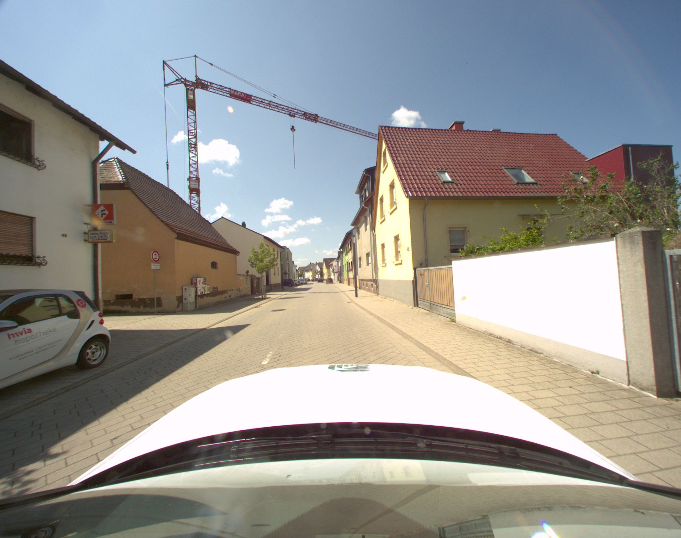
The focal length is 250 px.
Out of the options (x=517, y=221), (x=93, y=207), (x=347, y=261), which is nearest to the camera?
(x=93, y=207)

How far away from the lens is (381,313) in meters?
10.2

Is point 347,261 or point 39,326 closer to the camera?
point 39,326

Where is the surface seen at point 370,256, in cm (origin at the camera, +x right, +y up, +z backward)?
(206, 89, -2110)

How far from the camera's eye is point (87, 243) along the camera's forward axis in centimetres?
869

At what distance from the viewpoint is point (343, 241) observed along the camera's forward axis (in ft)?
133

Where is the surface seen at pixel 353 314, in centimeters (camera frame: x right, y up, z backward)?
(35, -186, -1023)

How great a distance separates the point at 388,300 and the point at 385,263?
3.41 meters

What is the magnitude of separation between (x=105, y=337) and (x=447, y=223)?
12.1m

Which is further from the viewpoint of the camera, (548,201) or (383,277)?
(383,277)

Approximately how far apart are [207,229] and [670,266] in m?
23.9

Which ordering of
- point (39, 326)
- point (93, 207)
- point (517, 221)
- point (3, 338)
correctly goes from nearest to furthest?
point (3, 338) < point (39, 326) < point (93, 207) < point (517, 221)

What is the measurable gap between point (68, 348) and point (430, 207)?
1202 cm

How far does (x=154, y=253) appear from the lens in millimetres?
13423

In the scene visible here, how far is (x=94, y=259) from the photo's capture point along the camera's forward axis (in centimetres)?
891

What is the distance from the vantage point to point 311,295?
22.6 m

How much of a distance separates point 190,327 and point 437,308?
8.73 m

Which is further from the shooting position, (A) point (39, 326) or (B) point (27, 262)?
(B) point (27, 262)

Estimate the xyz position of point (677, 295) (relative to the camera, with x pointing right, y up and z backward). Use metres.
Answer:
(3.59, -0.30, -2.76)

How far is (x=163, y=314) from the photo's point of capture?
13.0 metres

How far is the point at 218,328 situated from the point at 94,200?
6.26 meters

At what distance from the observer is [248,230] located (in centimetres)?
3343

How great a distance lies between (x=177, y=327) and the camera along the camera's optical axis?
30.2 feet
